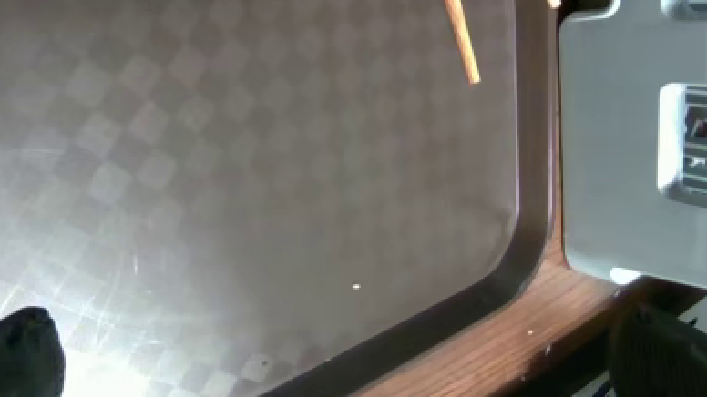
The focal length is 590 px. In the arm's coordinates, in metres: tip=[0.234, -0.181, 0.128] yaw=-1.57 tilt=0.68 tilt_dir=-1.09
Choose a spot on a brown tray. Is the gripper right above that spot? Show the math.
Brown tray: pixel (199, 73)
Going straight down, the gripper lands at: (102, 173)
Offset right in the picture ≈ 0.036 m
Offset up in the picture ≈ 0.033 m
Picture right, in the arm's axes = (cos(yaw), sin(yaw)) = (cos(-1.57), sin(-1.57)) = (0.001, -1.000)
Picture up, in the arm's axes = (-sin(yaw), cos(yaw)) = (1.000, 0.001)
Move = offset right × picture right + offset up × picture up = 0.036 × (0.001, -1.000) + 0.033 × (1.000, 0.001) = (0.033, -0.036) m
New position = tip + move = (0.234, -0.181) + (0.033, -0.036) = (0.267, -0.217) m
Distance to move = √(0.033² + (-0.036)²) = 0.049 m
Lined up (within 0.02 m)? 0.049 ≥ 0.02, so no
